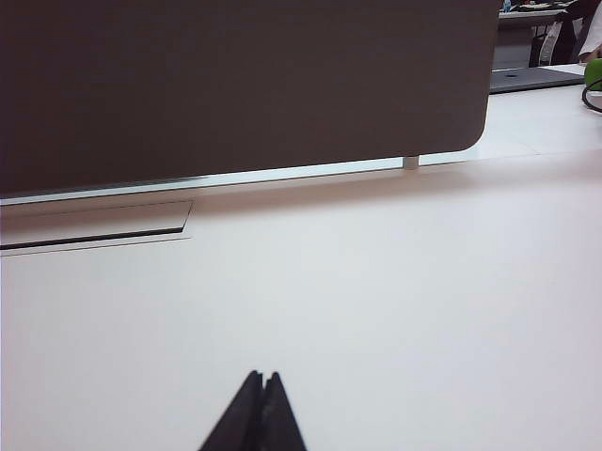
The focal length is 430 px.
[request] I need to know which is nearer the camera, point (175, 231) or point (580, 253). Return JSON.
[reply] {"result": "point (580, 253)"}
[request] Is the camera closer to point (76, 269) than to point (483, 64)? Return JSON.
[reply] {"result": true}
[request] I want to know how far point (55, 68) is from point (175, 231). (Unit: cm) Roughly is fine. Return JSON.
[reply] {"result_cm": 24}
